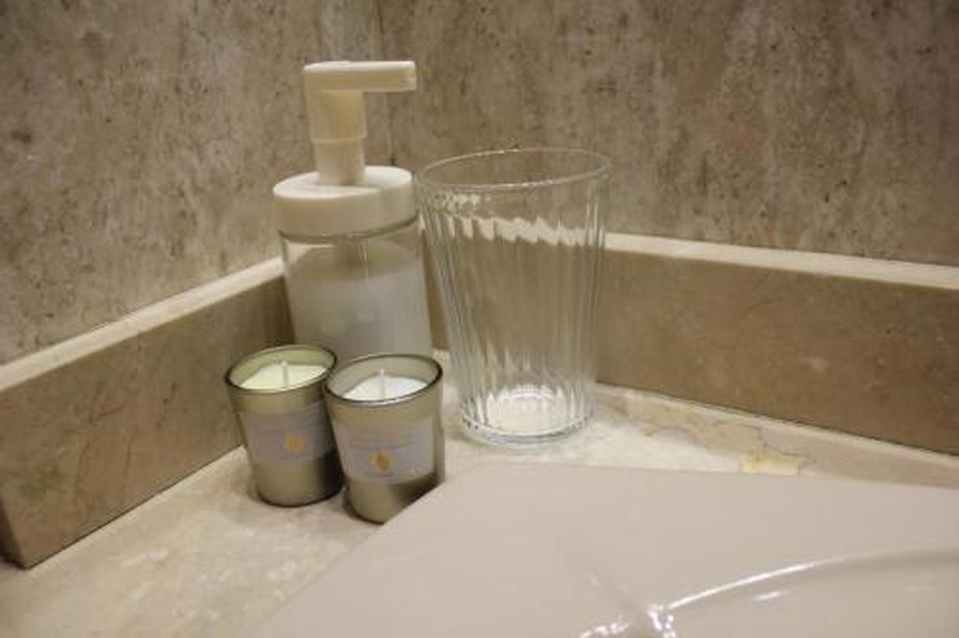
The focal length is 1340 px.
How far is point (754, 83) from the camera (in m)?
0.593
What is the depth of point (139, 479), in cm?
60.6
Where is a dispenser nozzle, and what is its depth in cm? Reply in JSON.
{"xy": [346, 112], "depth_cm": 60.4}
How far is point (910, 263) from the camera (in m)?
0.586
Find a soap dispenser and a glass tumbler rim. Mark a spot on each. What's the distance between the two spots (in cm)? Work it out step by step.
Soap dispenser: at (353, 223), depth ~ 60.2 cm
Glass tumbler rim: at (513, 186), depth ~ 59.5 cm
Offset across the image ~ 7.3 cm
Depth offset = 60.2 - 59.5 = 0.7 cm
Total distance = sqrt(offset across the image**2 + depth offset**2) = sqrt(7.3**2 + 0.7**2) = 7.3 cm
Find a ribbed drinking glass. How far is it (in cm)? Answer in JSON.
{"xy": [516, 286], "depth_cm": 63.9}
